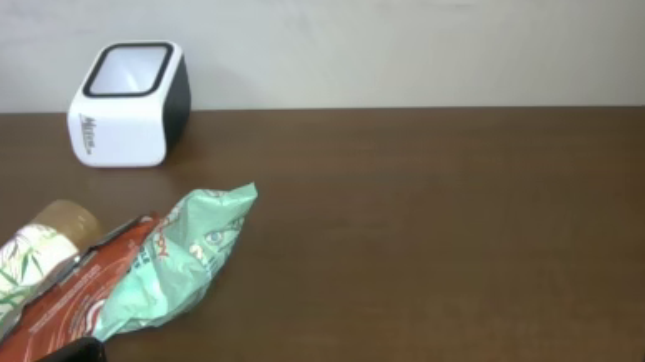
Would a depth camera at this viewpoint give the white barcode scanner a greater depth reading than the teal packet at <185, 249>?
yes
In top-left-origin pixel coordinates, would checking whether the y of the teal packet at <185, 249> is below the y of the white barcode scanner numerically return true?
no
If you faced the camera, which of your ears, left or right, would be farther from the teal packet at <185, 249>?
left
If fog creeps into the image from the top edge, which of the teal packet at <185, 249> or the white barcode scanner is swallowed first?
the white barcode scanner
